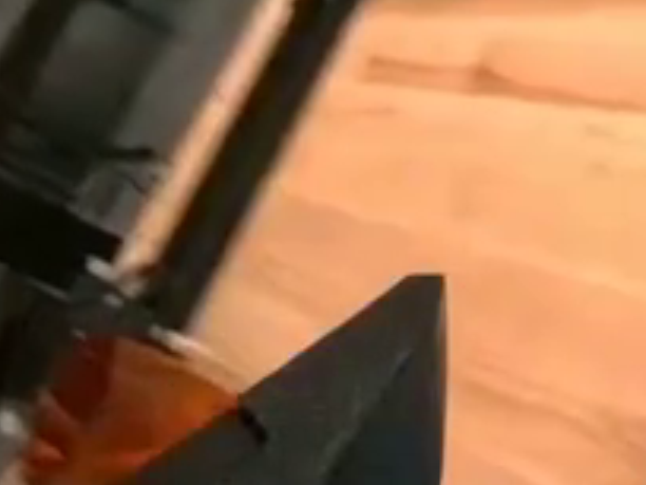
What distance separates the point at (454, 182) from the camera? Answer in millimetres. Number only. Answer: 594
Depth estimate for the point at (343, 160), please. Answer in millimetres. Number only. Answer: 713
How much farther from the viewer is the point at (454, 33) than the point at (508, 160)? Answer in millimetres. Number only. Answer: 104
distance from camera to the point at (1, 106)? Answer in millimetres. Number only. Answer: 1101
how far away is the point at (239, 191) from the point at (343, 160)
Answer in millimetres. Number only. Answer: 115
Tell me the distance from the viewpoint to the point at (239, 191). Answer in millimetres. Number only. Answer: 798
